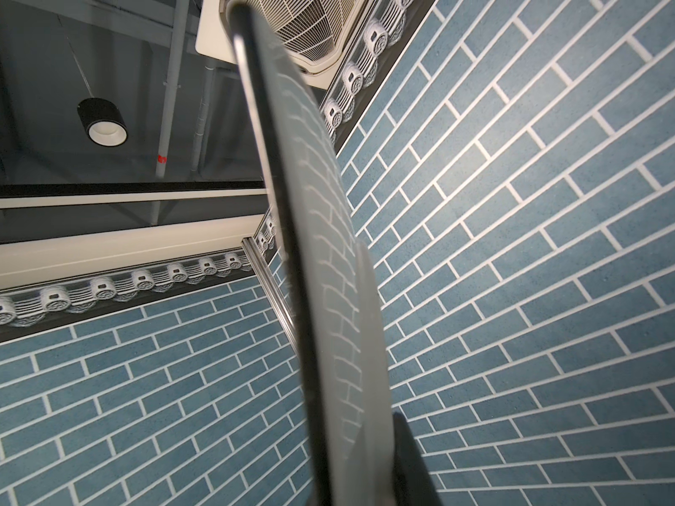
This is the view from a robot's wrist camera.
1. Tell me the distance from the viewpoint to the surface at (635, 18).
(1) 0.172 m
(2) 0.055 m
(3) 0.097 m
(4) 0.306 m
(4)
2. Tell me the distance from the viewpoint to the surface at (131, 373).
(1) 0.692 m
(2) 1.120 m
(1)
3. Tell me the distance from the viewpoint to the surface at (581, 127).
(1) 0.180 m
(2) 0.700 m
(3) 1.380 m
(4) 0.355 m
(4)
